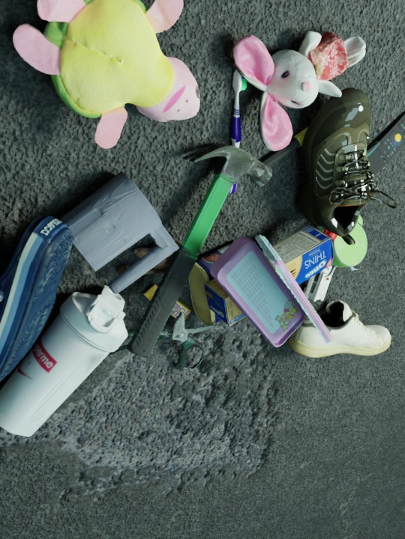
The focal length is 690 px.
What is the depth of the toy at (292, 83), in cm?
93.9
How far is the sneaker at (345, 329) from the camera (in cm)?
131.8
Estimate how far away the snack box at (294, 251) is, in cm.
104.0
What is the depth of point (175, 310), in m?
1.03
